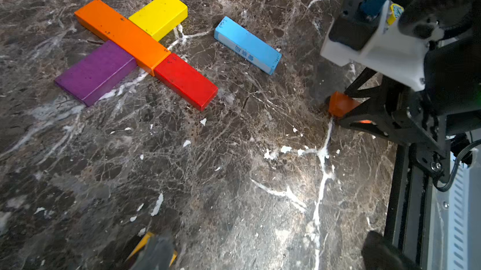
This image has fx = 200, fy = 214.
The width across the long orange bar works out to 29 millimeters.
At full length, the red block @ (185, 81) measures close to 63 millimeters.
Lengthwise, the light blue block @ (247, 45) comes in at around 87 millimeters.
Edge to edge, the red block @ (185, 81) spans 31 millimeters.
The physical width of the light blue block @ (247, 45) comes out to 32 millimeters.
Between the light blue block @ (247, 45) and the purple block @ (95, 72), the greater distance from the camera belongs to the light blue block.
